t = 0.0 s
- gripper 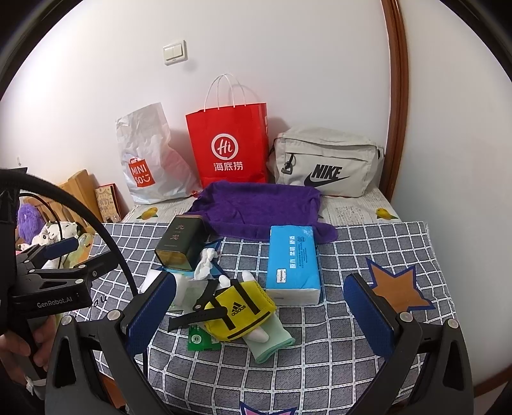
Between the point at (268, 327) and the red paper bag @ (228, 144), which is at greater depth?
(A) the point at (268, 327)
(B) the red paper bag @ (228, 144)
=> B
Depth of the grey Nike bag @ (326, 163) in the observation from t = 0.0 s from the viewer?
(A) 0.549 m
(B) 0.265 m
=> A
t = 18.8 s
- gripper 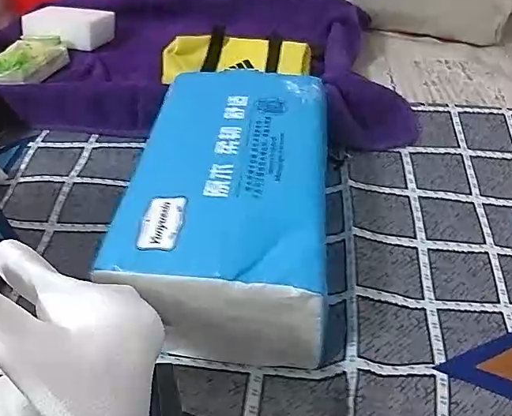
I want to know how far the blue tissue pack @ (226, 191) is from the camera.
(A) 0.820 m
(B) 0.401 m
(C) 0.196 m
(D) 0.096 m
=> C
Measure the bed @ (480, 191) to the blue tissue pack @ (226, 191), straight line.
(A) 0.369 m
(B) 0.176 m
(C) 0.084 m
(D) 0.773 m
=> B
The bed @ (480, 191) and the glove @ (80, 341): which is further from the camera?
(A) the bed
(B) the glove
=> A
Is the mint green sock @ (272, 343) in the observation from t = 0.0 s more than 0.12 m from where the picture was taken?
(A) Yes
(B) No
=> A
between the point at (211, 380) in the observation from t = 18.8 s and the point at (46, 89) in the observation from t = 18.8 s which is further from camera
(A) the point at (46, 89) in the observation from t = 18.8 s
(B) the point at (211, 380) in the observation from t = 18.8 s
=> A
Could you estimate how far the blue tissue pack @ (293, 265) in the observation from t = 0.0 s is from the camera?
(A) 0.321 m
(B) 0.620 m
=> A
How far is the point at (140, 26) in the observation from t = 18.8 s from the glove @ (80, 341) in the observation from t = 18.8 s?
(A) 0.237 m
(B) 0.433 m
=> B
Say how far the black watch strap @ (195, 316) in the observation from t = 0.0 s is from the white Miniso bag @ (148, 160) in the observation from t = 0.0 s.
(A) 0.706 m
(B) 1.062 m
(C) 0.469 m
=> C
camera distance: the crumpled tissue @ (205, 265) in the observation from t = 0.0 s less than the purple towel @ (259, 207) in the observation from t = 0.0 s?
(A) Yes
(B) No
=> A
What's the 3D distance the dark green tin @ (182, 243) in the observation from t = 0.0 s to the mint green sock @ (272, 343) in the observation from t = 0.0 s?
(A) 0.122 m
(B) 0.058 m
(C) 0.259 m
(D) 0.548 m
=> C
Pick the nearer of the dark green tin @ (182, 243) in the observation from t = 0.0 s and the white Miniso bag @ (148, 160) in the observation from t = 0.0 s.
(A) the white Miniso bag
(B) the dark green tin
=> B
